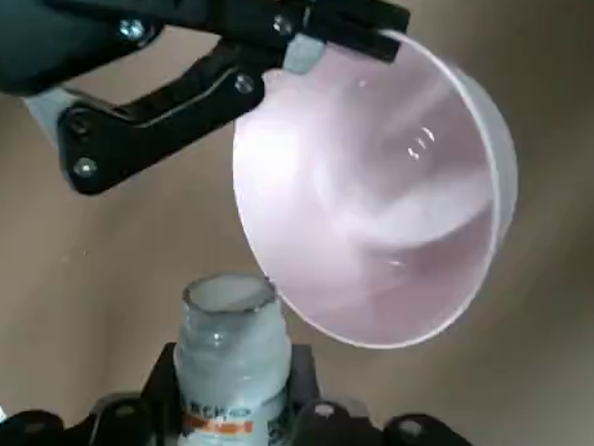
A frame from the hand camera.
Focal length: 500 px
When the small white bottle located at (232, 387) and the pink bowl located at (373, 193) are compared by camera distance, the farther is the pink bowl.
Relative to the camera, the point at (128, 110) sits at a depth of 5.2 inches.
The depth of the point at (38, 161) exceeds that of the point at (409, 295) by 13.6 inches.
